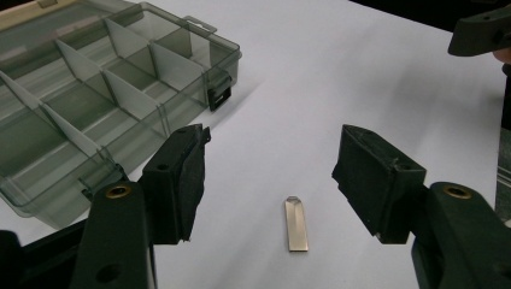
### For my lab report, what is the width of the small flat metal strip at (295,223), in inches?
About 0.5 inches.

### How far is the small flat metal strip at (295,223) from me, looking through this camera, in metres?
About 0.181 metres.

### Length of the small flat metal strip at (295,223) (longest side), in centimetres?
About 3.7 centimetres.

